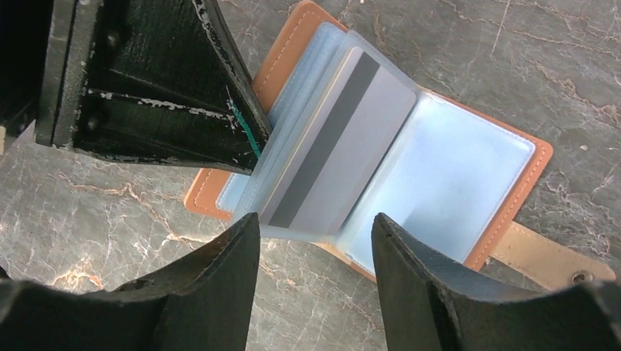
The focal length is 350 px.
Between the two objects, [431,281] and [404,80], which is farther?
[404,80]

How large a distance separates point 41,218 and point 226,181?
0.602 feet

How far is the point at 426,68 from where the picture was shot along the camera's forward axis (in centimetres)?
19.8

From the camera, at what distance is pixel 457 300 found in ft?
0.194

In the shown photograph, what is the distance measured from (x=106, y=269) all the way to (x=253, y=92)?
183 mm

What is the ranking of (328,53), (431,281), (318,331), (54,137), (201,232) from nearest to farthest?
(431,281) → (54,137) → (328,53) → (318,331) → (201,232)

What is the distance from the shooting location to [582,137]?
17.5 cm

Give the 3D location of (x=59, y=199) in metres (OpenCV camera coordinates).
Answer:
(-0.179, 0.017, 0.251)

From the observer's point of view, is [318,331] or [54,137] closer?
[54,137]

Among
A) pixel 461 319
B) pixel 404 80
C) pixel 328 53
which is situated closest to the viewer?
pixel 461 319

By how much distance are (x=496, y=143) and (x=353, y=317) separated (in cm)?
12.2

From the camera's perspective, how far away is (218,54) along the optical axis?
0.111m

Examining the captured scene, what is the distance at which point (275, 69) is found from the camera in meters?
0.135

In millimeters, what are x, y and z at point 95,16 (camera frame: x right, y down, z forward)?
(-55, -41, 91)

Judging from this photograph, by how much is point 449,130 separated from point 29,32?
0.574 feet

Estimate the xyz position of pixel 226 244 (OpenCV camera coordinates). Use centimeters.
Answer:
(-2.5, 2.1, 10.5)

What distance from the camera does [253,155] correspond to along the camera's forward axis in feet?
0.472

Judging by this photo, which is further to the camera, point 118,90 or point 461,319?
point 118,90

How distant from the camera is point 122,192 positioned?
0.784 ft

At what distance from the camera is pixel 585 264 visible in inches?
6.61

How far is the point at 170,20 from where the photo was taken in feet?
0.355

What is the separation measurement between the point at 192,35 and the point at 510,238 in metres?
0.172

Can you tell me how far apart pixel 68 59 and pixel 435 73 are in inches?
6.76
